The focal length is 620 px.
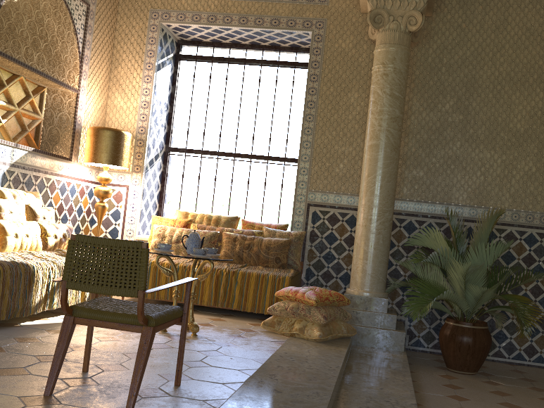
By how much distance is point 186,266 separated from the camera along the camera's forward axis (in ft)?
32.3

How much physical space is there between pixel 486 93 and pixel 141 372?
806 centimetres

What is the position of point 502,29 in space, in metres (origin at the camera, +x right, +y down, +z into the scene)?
(3.89, -2.95, 10.48)

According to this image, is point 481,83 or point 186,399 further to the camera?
point 481,83

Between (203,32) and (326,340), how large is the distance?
6465mm

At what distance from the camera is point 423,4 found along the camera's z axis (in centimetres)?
971

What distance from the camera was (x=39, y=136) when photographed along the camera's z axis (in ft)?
33.0

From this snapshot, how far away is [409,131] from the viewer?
10.6m

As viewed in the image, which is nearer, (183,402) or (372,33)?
(183,402)

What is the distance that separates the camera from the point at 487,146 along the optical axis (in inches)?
409

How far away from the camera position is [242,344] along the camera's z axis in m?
7.44

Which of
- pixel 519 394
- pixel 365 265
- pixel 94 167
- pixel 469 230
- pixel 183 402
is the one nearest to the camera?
pixel 183 402

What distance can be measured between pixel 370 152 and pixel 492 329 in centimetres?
360

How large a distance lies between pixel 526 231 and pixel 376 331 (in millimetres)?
3164

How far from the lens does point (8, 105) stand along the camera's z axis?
916cm

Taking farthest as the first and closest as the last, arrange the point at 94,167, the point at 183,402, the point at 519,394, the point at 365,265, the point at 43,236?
the point at 94,167 > the point at 365,265 > the point at 43,236 > the point at 519,394 > the point at 183,402

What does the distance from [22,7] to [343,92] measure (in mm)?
5191

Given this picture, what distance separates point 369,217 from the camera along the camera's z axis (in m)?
9.76

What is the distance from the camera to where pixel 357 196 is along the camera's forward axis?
10727 millimetres

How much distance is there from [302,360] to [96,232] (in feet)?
19.7

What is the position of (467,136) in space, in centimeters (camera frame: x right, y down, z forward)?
(331, -114, 1046)

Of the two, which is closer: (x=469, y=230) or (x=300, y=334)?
(x=300, y=334)

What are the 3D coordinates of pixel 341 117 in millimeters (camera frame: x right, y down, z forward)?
(1217, -1502, 10868)
